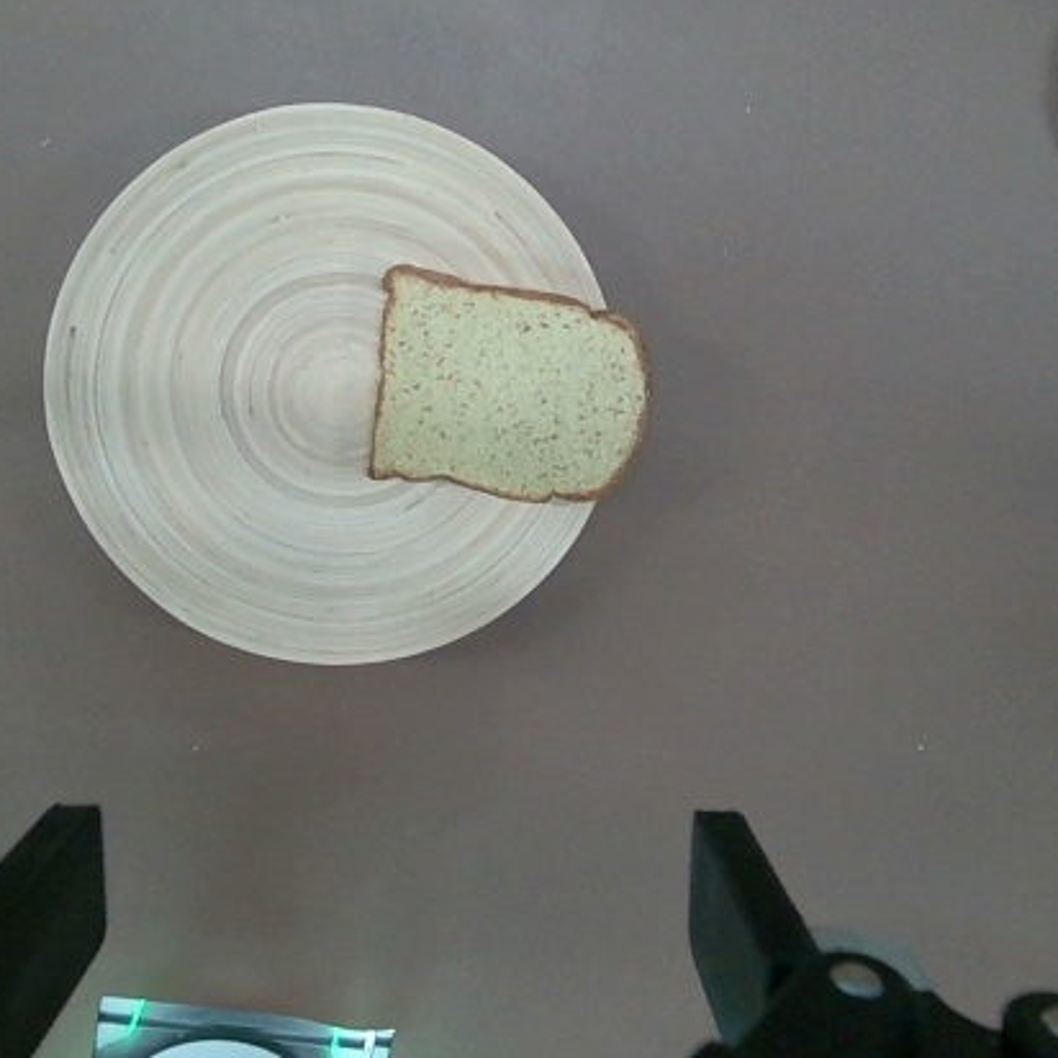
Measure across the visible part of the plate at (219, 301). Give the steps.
Actual size ≈ 29.9 cm
Edges: (307, 661), (335, 107)
Size in the image = √((335 - 307)² + (661 - 107)²) = 555 px
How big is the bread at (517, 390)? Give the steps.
Actual size ≈ 14.1 cm
Edges: (382, 370), (646, 410)
Size in the image = √((646 - 382)² + (410 - 370)²) = 267 px
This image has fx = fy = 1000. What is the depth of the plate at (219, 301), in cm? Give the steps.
Depth = focal length · actual size / size in the image = 1000 · 29.9 / 555 = 53.9 cm
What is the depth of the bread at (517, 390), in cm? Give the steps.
Depth = focal length · actual size / size in the image = 1000 · 14.1 / 267 = 52.8 cm
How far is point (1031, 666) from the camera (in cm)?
62.5
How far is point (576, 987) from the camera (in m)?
0.673
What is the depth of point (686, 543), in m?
0.596
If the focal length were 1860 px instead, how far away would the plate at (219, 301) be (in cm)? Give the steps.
Depth = focal length · actual size / size in the image = 1860 · 29.9 / 555 = 100.2 cm
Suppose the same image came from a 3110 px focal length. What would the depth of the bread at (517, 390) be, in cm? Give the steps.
Depth = focal length · actual size / size in the image = 3110 · 14.1 / 267 = 164.2 cm
